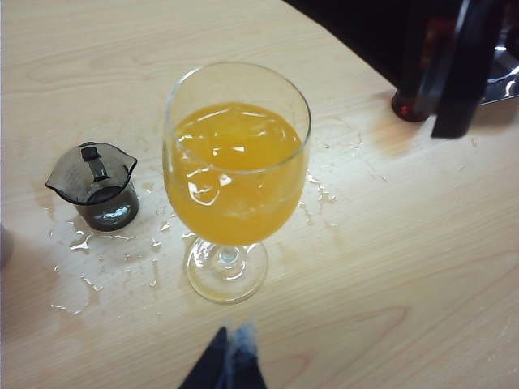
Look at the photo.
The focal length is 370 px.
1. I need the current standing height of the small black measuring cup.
I'd say 61 mm.
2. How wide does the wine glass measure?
70 mm wide.
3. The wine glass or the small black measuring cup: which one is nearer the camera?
Pretty sure it's the wine glass.
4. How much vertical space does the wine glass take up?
Its top is 196 mm up.
